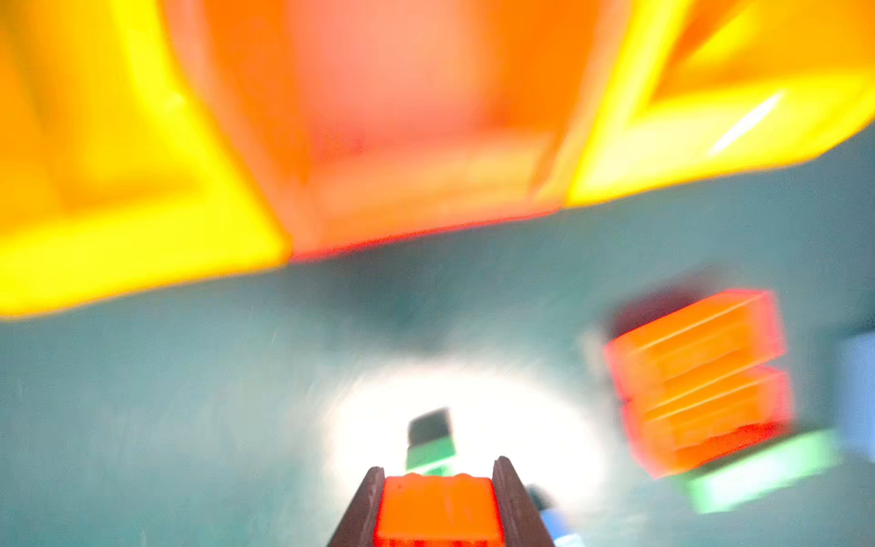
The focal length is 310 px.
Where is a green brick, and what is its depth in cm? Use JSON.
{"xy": [733, 483], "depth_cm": 15.7}
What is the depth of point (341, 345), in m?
0.165
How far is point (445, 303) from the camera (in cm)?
16.5
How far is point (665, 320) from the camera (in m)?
0.165
